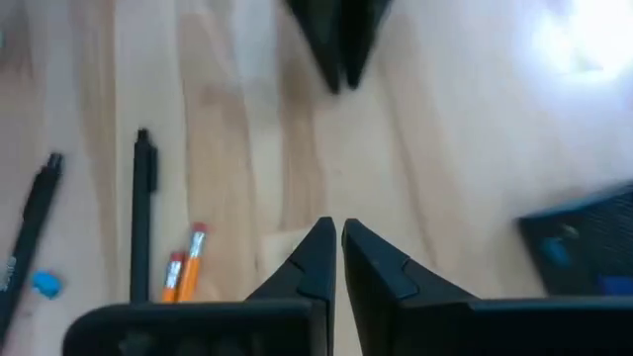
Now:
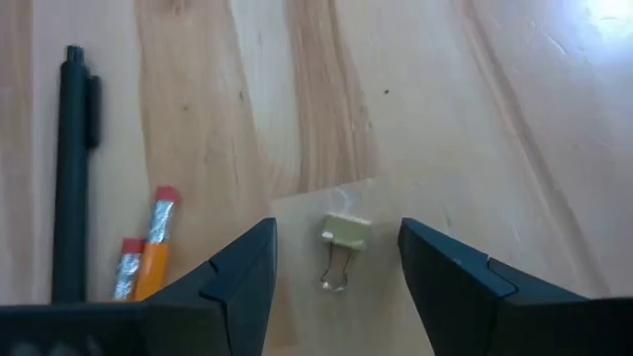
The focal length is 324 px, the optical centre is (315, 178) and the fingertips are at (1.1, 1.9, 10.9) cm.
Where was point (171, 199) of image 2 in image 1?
[202, 230]
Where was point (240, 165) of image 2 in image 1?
[245, 213]
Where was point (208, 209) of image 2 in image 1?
[224, 238]
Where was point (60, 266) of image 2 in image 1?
[135, 268]
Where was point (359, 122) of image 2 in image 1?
[320, 190]
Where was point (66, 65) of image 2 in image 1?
[139, 143]
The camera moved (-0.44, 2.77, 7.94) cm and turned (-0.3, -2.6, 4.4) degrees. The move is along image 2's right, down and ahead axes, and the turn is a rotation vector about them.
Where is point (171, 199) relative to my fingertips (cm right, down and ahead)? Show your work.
In image 1: (202, 230)
Lens distortion: small
Corrected for the turn = (202, 230) rotated by (0.3, 2.6, -4.4) degrees = (222, 235)
Parallax in x = 222 − 171 = 51 px
Pixels from centre = 222 − 315 = -93 px
Depth = (focal length × move right − pixels from centre × move ahead) / parallax = (324 × (-0.44) − (-93) × 7.94) / 51 = (-142.56 − (-738.42)) / 51 = 595.86 / 51 = 11.7 cm
Right of the camera = (x − centre x) × depth / focal length = (171 − 315) × 11.7 / 324 = -5.2 cm
Down from the camera = (y − centre y) × depth / focal length = (199 − 178) × 11.7 / 324 = 0.8 cm
From the fingertips = (right, down, depth) − fingertips = (-5.2, 0.8, 11.7) − (1.1, 1.9, 10.9) = (-6.3, -1.1, 0.8) cm
Is that point where the fingertips would close? no
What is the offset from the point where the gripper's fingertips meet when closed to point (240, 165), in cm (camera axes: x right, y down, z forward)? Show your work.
In image 1: (245, 213)
Lens distortion: small
Corrected for the turn = (245, 213) rotated by (0.3, 2.6, -4.4) degrees = (263, 216)
Parallax in y = 216 − 165 = 51 px
Pixels from centre = 216 − 178 = 38 px
Depth = (focal length × move down − pixels from centre × move ahead) / parallax = (324 × 2.77 − 38 × 7.94) / 51 = (897.48 − 301.72) / 51 = 595.76 / 51 = 11.7 cm
Right of the camera = (x − centre x) × depth / focal length = (240 − 315) × 11.7 / 324 = -2.7 cm
Down from the camera = (y − centre y) × depth / focal length = (165 − 178) × 11.7 / 324 = -0.5 cm
From the fingertips = (right, down, depth) − fingertips = (-2.7, -0.5, 11.7) − (1.1, 1.9, 10.9) = (-3.8, -2.4, 0.8) cm
Is that point where the fingertips would close? no
